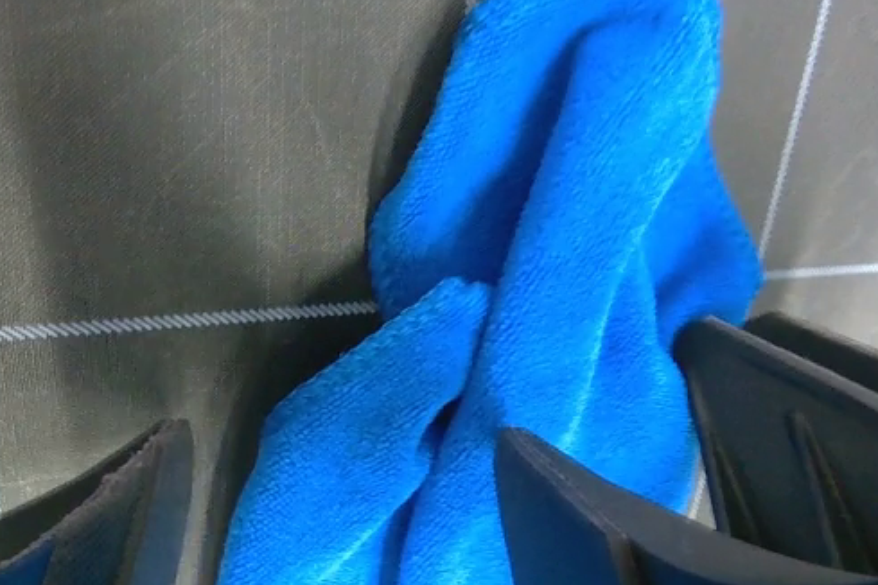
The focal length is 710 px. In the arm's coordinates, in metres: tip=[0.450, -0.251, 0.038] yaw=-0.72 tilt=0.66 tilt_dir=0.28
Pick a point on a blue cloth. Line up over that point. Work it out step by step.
Blue cloth: at (559, 227)
Spot straight below the gripper: (340, 431)
Error right in the picture: about 0.045 m
Error up in the picture: about 0.042 m
Picture right, in the arm's axes = (cos(yaw), sin(yaw)) = (cos(-0.72), sin(-0.72)) = (0.752, -0.659)
Picture up, in the arm's axes = (-sin(yaw), cos(yaw)) = (0.659, 0.752)
Move = error right * picture right + error up * picture up = 0.045 * (0.752, -0.659) + 0.042 * (0.659, 0.752) = (0.062, 0.002) m
Target = tip + move = (0.450, -0.251) + (0.062, 0.002) = (0.512, -0.249) m
Length of the move = sqrt(0.062^2 + 0.002^2) = 0.062 m
Lined up before moving (within 0.02 m)? 0.062 >= 0.02, so no
